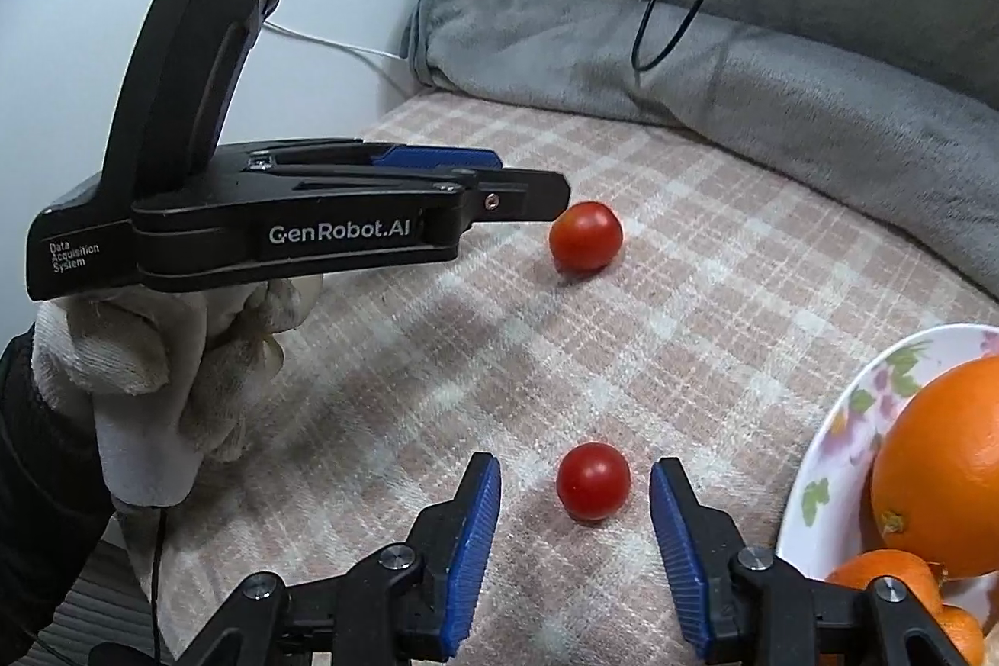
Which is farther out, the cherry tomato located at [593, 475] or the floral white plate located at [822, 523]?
the cherry tomato

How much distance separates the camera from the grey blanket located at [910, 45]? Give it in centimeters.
15.8 cm

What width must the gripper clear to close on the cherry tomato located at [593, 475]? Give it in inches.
0.9 in

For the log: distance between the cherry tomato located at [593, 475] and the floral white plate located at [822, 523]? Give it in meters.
0.071 m

